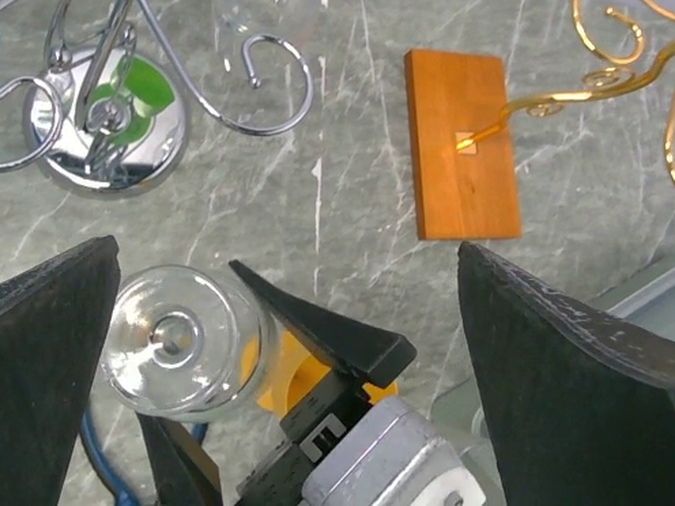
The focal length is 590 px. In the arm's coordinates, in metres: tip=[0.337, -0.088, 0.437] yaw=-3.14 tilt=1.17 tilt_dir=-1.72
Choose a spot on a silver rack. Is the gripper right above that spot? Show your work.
Silver rack: at (89, 176)
Going straight down, the gripper lands at: (147, 313)
Gap right in the image ≈ -0.062 m
Gap up in the image ≈ 0.119 m
Image right, in the arm's axes = (cos(yaw), sin(yaw)) = (cos(-3.14), sin(-3.14)) = (-1.000, -0.002)
Image up, in the arm's axes = (-sin(yaw), cos(yaw)) = (0.002, -1.000)
Move = gap right × image right + gap up × image up = -0.062 × (-1.000, -0.002) + 0.119 × (0.002, -1.000) = (0.062, -0.119) m
Target = tip + move = (0.337, -0.088) + (0.062, -0.119) = (0.399, -0.207) m
Length of the move = √(0.062² + (-0.119)²) = 0.134 m
Lined up (within 0.02 m)? 0.134 ≥ 0.02, so no
